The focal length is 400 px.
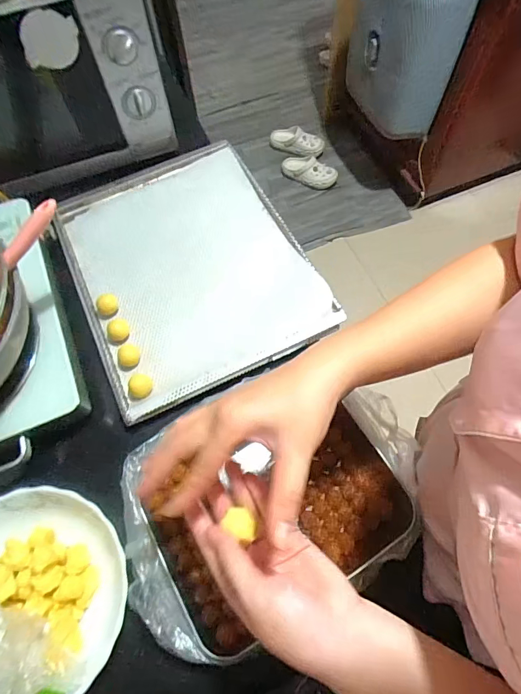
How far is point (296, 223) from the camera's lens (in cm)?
170.4

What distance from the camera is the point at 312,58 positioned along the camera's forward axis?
6.991 ft

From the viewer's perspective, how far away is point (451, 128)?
1.385 metres

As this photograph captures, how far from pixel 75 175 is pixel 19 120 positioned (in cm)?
13.9

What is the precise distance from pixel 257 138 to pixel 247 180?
5.190 ft

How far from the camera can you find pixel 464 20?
42.75 inches

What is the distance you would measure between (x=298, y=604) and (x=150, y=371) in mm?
340

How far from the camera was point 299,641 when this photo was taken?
24.8 cm

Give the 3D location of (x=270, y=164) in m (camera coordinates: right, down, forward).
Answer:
(0.046, -0.831, 1.796)

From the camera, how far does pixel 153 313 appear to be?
1.893 feet

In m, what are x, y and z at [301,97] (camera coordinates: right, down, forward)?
(0.210, -1.282, 2.028)

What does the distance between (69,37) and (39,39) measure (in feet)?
0.120

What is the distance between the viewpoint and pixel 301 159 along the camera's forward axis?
5.841ft

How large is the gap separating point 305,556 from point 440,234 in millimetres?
1694

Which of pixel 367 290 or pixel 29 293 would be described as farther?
pixel 367 290

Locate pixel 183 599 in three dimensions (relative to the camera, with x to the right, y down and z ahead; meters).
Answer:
(-0.076, 0.251, 0.392)

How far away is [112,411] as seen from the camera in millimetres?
518

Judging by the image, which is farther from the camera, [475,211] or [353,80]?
[475,211]

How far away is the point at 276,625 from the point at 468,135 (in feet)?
5.495

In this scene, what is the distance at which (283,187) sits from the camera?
177.2 centimetres

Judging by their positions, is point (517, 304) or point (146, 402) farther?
point (146, 402)

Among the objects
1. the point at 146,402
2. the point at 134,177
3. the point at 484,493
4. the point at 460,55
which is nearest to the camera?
the point at 484,493

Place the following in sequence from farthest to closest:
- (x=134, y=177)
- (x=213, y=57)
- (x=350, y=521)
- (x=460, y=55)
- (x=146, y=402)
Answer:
(x=213, y=57) → (x=460, y=55) → (x=134, y=177) → (x=146, y=402) → (x=350, y=521)
